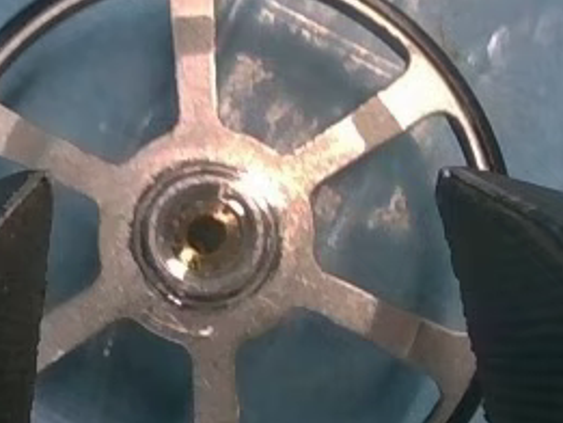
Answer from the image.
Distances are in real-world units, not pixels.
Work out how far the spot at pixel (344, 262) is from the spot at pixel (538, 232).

6.5 cm

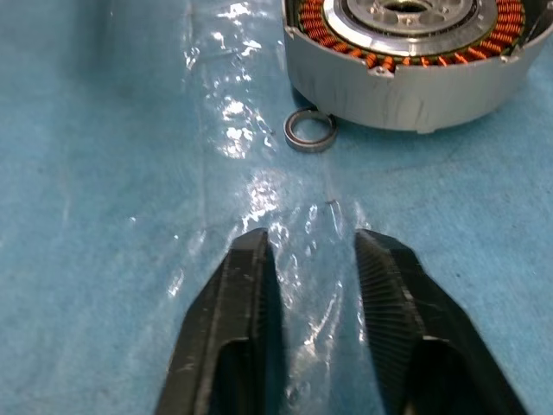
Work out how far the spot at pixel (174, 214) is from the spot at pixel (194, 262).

2.1 cm

